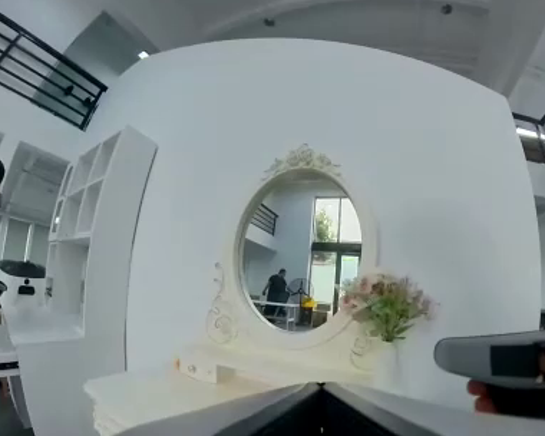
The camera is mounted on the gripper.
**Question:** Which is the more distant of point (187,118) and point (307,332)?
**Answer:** point (187,118)

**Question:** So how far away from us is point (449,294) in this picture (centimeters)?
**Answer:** 46.9 cm

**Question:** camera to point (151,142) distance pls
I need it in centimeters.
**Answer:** 134.7 cm

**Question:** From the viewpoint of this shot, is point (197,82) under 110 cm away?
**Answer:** nope

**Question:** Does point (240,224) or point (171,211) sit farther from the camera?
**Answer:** point (171,211)

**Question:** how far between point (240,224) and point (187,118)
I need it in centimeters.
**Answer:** 92.3 cm

